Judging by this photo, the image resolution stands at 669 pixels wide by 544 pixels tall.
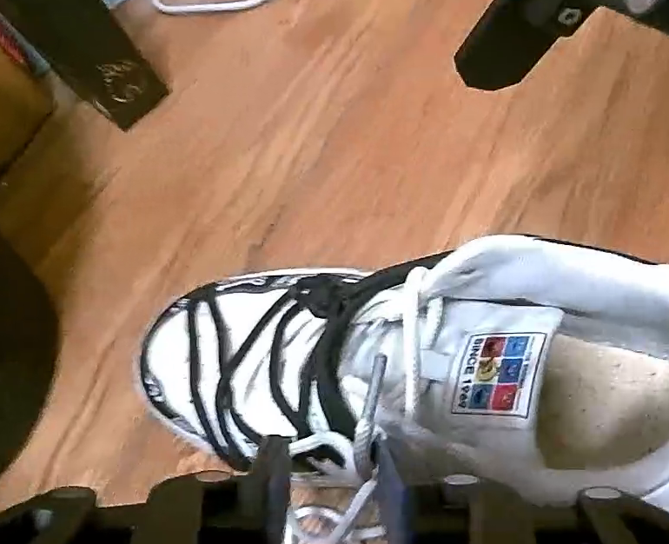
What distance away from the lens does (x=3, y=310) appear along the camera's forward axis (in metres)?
0.34

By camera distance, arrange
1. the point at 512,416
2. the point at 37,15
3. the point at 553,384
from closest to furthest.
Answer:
the point at 512,416 < the point at 553,384 < the point at 37,15

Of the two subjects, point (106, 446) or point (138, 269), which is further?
point (138, 269)

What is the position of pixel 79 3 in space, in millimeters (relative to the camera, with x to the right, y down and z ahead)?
(-180, -192, 408)

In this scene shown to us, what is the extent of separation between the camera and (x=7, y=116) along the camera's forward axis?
0.52 meters

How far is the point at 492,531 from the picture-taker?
8.3cm

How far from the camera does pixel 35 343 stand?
37.2cm

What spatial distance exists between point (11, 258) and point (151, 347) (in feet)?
0.49

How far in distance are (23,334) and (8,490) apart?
9.9 centimetres

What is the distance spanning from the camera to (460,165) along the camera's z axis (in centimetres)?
36.4

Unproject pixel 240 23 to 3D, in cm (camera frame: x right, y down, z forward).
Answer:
(-8.0, -21.3, 52.5)

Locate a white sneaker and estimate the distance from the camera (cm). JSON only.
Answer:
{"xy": [514, 372], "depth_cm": 20.6}

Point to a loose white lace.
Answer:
(332, 524)

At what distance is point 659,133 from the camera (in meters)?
0.33

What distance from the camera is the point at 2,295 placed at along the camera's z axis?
0.35 meters

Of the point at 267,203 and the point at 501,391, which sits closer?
the point at 501,391

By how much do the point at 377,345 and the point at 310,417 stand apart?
3.5cm

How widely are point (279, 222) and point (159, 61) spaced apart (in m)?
0.25

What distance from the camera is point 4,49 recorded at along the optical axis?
497mm
